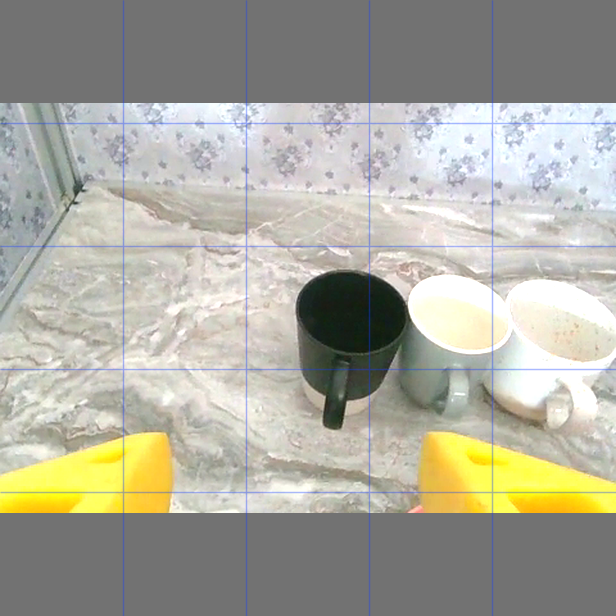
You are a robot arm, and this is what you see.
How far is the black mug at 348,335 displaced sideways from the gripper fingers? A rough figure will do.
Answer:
right: 48 mm
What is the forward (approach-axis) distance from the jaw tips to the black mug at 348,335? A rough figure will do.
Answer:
307 mm
